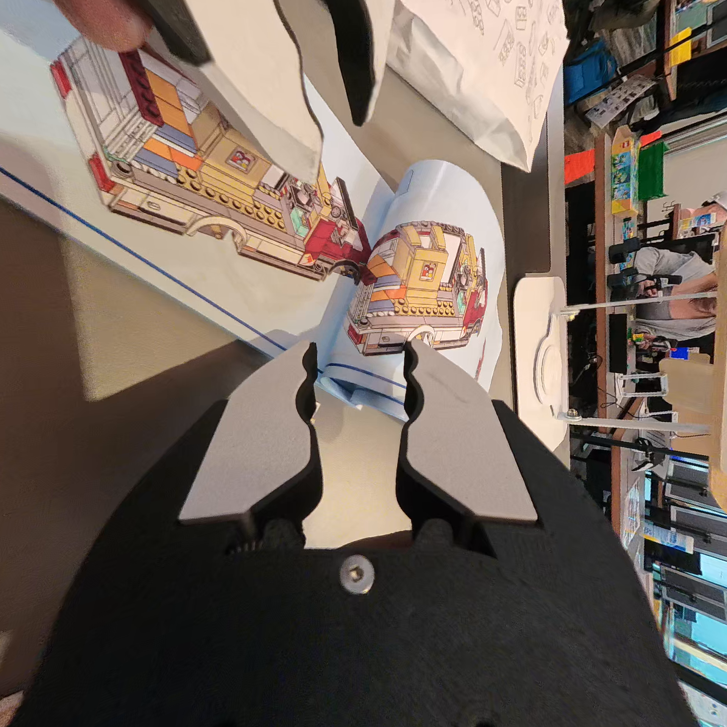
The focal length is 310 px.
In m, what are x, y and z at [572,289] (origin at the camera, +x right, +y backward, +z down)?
(0.993, -1.448, -0.350)

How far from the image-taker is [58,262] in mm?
96

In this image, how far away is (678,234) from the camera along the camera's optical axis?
8.971 feet

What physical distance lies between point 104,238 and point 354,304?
9.7 cm

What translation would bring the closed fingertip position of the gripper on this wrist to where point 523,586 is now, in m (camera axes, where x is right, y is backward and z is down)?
(0.026, 0.096, 0.044)

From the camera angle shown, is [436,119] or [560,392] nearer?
[436,119]

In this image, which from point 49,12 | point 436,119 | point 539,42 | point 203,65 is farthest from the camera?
point 539,42

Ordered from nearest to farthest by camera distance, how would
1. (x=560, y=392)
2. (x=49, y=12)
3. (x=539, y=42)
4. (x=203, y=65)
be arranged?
(x=203, y=65) < (x=49, y=12) < (x=539, y=42) < (x=560, y=392)

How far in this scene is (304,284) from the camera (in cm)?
15.1

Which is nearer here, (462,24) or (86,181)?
(86,181)

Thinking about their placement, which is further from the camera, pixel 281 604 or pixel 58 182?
pixel 58 182

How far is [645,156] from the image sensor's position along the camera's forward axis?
53.81 inches

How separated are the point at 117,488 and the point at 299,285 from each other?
10.8cm

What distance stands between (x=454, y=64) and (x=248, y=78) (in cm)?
17.1

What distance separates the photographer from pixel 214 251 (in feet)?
0.404

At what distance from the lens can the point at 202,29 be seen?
0.216ft

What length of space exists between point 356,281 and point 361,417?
8.0 cm

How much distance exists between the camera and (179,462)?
2.89 inches

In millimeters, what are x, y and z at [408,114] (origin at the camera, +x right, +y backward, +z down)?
(30, -202, -164)

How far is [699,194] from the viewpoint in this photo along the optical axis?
4242mm

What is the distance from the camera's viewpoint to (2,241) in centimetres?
8.9

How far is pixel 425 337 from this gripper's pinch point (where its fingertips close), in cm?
3.3

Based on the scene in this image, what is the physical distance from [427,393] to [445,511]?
37mm

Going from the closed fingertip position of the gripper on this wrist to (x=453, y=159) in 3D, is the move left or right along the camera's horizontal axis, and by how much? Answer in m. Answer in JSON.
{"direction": "right", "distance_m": 0.071}

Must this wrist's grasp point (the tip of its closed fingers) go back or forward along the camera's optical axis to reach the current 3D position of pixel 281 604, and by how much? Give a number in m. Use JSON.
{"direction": "back", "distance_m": 0.098}

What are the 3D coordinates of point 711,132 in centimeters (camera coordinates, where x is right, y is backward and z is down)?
(483.4, -424.0, -320.8)

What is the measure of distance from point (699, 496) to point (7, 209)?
2.789m
